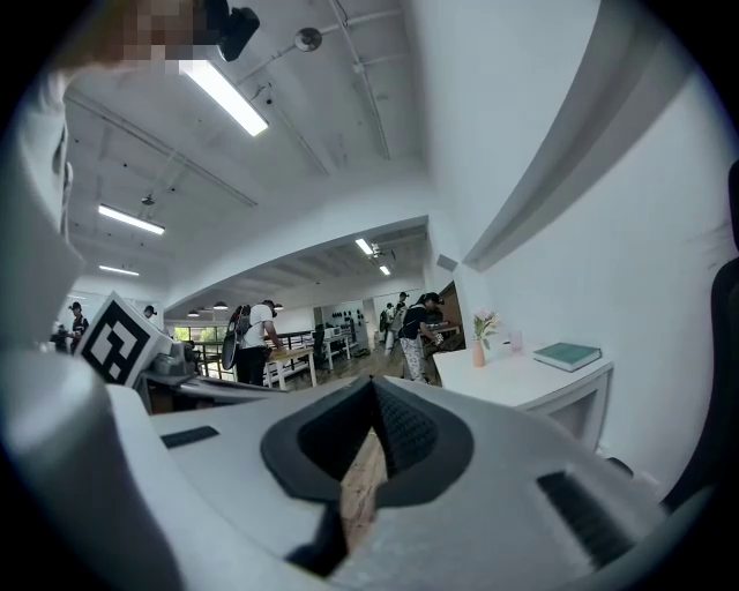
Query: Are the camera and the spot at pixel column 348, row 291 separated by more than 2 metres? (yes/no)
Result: yes
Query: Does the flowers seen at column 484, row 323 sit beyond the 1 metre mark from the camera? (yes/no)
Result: no
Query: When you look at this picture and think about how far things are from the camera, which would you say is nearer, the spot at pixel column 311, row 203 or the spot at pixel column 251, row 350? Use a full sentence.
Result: Of the spot at pixel column 311, row 203 and the spot at pixel column 251, row 350, the shallower in depth is the spot at pixel column 251, row 350.
